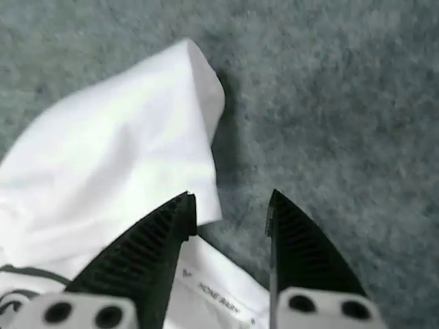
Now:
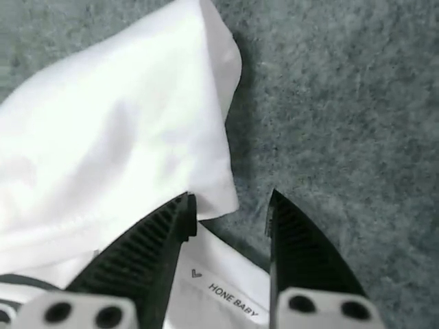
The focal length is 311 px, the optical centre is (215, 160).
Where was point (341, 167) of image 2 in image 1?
[309, 182]
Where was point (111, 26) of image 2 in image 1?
[120, 63]
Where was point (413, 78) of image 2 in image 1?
[365, 109]
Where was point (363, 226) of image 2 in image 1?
[328, 233]
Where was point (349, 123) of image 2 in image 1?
[314, 146]
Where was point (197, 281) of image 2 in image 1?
[187, 281]
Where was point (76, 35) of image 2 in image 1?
[92, 69]
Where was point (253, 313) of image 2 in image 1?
[235, 311]
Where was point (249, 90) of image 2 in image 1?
[231, 116]
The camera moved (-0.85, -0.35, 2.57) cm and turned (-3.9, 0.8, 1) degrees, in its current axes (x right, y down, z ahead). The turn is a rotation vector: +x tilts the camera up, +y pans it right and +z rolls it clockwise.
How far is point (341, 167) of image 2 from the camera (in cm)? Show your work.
Match in image 1: (309, 182)
Lens distortion: small
Corrected for the turn = (309, 182) rotated by (3.9, -0.8, -1) degrees = (304, 159)
Disparity in x = 304 − 341 = -37 px
Pixels from centre = 304 − 215 = 89 px
Depth = (focal length × move right − pixels from centre × move ahead) ÷ disparity = (311 × (-0.85) − 89 × 2.57) ÷ (-37) = (-264.35 − 228.73) ÷ (-37) = -493.08 ÷ (-37) = 13.3 cm
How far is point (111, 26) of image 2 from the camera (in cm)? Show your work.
Match in image 1: (120, 63)
Lens distortion: small
Corrected for the turn = (120, 63) rotated by (3.9, -0.8, -1) degrees = (111, 41)
Disparity in y = 41 − 26 = 15 px
Pixels from centre = 41 − 160 = -119 px
Depth = (focal length × move down − pixels from centre × move ahead) ÷ disparity = (311 × (-0.35) − (-119) × 2.57) ÷ 15 = (-108.85 − (-305.83)) ÷ 15 = 196.98 ÷ 15 = 13.1 cm
